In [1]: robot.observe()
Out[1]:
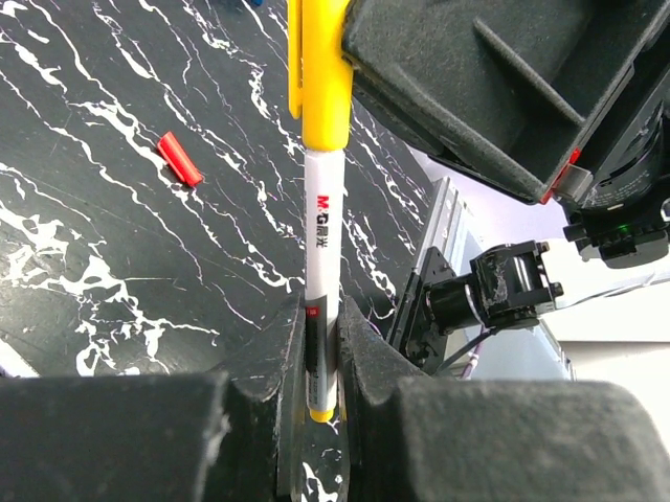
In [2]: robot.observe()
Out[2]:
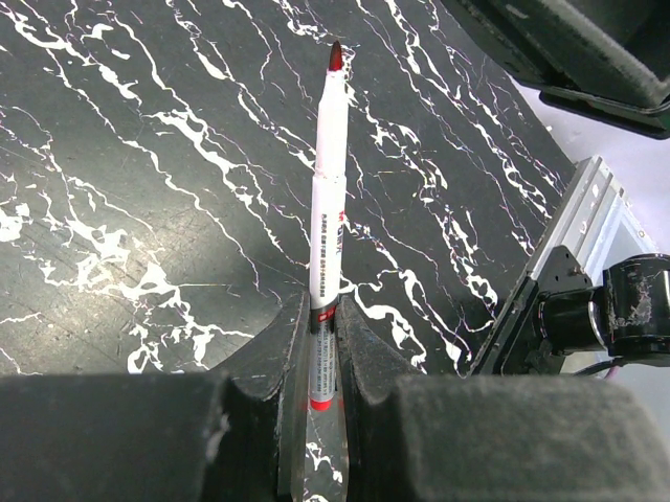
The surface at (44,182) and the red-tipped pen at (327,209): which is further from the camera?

The surface at (44,182).

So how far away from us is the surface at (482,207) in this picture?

435 millimetres.

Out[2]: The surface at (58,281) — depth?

236 millimetres.

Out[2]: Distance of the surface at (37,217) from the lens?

238 millimetres.

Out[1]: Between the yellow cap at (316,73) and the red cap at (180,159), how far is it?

246 millimetres.

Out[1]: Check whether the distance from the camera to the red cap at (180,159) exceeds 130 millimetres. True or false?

True.

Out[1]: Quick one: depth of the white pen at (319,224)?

102 millimetres.

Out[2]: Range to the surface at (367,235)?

352 millimetres.

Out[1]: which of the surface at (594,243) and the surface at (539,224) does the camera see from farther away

The surface at (539,224).

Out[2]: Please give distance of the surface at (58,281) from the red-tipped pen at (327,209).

196 millimetres.

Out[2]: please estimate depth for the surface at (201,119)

304 millimetres.

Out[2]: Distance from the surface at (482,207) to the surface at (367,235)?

157 millimetres.

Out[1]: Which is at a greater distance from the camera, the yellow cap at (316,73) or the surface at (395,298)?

The surface at (395,298).

